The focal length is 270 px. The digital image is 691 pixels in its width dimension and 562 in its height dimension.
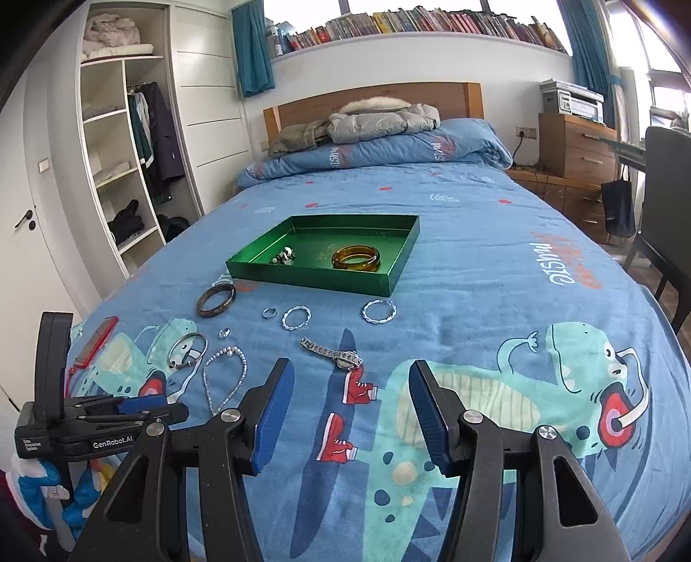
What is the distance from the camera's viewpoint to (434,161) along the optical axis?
1.217m

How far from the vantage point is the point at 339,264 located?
403 millimetres

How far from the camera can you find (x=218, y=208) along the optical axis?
109.4 cm

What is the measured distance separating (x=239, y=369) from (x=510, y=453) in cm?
29.2

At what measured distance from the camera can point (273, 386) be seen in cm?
8.8

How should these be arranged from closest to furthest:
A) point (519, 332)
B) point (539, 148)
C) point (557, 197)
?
1. point (519, 332)
2. point (557, 197)
3. point (539, 148)

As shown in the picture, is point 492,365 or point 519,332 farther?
point 519,332

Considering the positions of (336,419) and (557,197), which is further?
(557,197)

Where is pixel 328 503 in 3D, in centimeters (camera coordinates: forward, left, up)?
(15.8, 1.8, -15.9)

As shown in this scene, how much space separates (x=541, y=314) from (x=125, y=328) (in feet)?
2.349

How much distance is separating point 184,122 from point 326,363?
1755 millimetres

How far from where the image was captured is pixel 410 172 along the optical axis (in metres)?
1.028

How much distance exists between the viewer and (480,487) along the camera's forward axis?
0.042 meters

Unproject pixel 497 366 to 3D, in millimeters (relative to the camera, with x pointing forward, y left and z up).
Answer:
(226, -142, -70)

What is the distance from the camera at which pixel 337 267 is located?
1.338 ft

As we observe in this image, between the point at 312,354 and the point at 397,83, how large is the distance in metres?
1.842

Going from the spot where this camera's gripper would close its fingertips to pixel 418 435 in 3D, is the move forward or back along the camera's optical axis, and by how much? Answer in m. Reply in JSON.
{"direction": "forward", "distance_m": 0.064}

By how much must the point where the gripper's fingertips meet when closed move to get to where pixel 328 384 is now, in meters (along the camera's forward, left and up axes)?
(0.119, 0.024, -0.050)

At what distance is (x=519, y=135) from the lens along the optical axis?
137.0cm

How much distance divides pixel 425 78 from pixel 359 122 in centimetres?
72.0

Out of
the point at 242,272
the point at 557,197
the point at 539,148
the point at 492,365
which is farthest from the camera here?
the point at 539,148

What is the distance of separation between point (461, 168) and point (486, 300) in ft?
3.333

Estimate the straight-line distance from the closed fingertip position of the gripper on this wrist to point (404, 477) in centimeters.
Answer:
11.6

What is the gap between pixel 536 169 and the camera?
4.306 ft

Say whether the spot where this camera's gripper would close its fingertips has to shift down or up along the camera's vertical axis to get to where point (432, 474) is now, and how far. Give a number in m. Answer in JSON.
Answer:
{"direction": "down", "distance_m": 0.100}

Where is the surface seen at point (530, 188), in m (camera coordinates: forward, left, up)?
(1.235, -1.062, 0.633)
